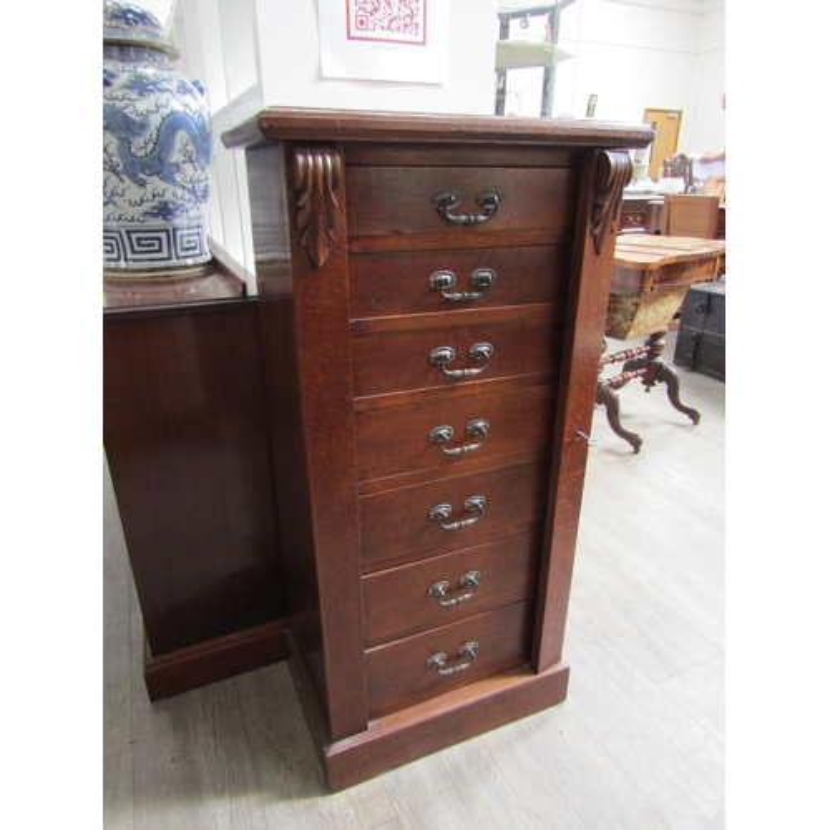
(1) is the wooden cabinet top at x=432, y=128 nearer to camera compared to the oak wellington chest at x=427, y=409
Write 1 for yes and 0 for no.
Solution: 1
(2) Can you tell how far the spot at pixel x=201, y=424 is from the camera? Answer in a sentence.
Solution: In camera coordinates, the spot at pixel x=201, y=424 has a depth of 157cm.
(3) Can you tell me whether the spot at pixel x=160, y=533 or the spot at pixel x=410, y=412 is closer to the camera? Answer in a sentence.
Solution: Of the spot at pixel x=160, y=533 and the spot at pixel x=410, y=412, nearest the camera position is the spot at pixel x=410, y=412.
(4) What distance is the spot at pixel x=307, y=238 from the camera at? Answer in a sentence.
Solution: The depth of the spot at pixel x=307, y=238 is 115cm.
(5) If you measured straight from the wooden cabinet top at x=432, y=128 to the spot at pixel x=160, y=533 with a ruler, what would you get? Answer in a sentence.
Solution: Going straight from the wooden cabinet top at x=432, y=128 to the spot at pixel x=160, y=533 covers 101cm.
